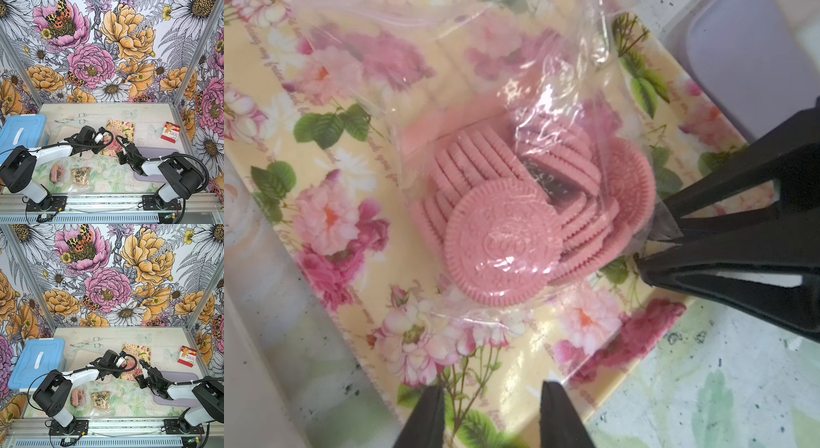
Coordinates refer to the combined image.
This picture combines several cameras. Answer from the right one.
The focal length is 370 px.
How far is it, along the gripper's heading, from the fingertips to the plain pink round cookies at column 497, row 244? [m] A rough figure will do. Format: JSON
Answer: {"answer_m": 0.05}
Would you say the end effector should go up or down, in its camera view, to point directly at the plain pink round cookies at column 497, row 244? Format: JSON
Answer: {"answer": "up"}
